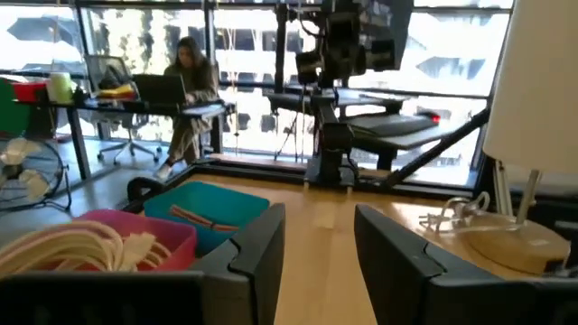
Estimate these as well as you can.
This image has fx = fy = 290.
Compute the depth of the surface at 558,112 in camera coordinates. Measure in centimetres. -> about 40.3cm
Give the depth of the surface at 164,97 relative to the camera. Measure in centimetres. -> about 218.8cm
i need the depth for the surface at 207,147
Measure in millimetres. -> about 3199mm
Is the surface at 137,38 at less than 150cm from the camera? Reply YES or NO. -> NO
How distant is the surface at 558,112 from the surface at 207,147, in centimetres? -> about 308.5cm
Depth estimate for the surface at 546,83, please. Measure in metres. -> about 0.406m
